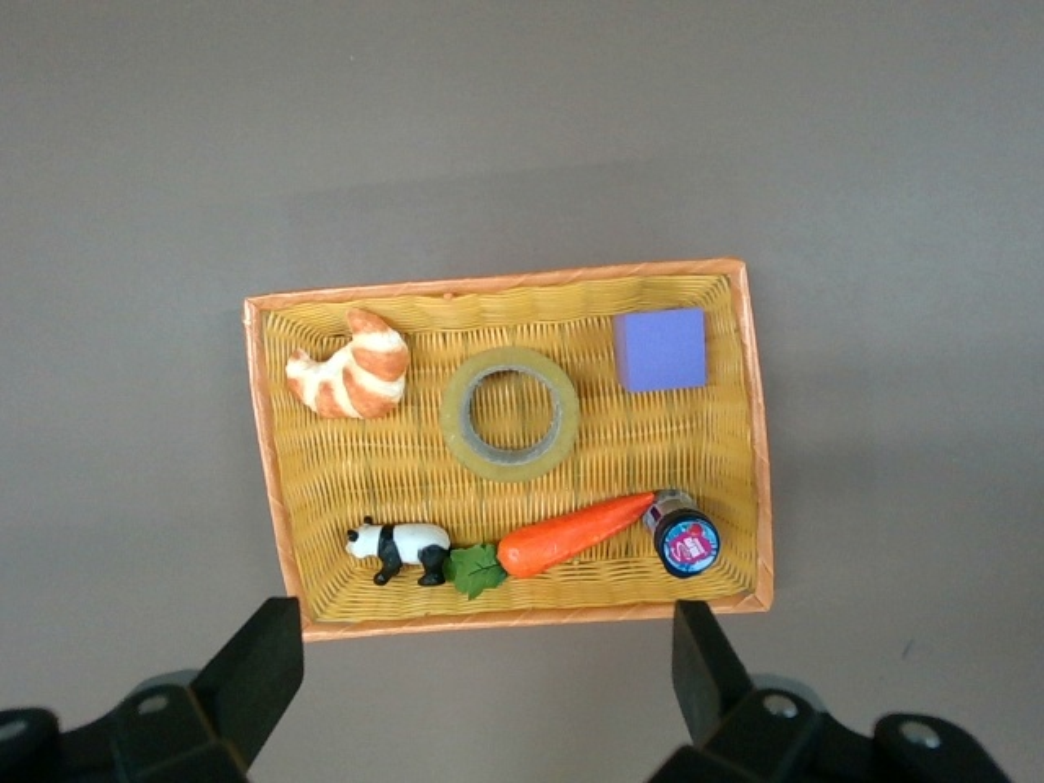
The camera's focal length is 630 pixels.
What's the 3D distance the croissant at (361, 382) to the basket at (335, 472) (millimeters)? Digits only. 103
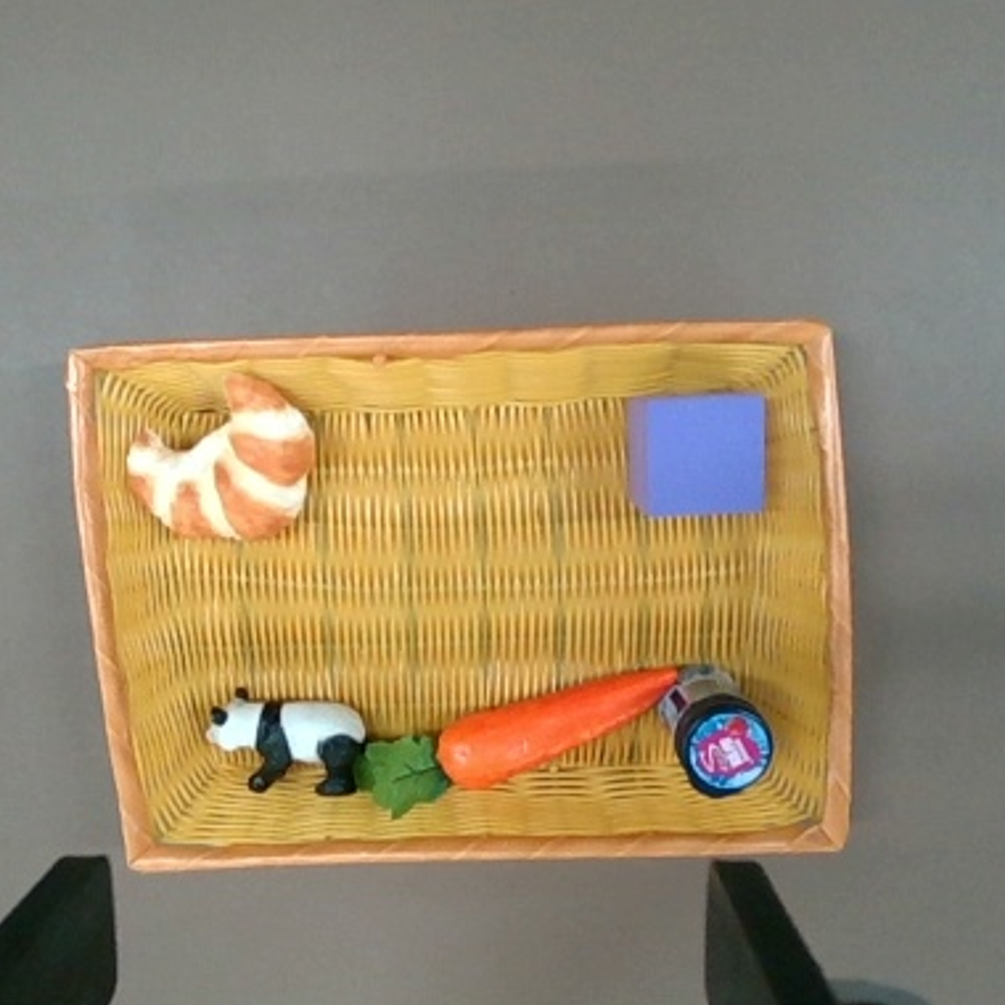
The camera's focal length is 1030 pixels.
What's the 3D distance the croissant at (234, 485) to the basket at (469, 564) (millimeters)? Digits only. 142
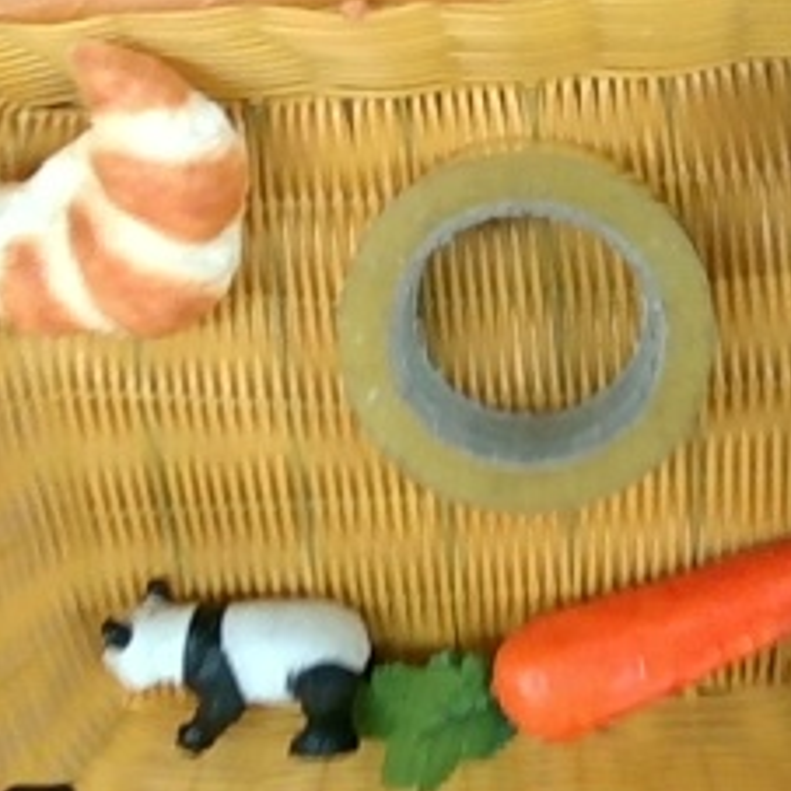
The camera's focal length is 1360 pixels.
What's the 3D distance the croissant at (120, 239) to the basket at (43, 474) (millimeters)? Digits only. 108
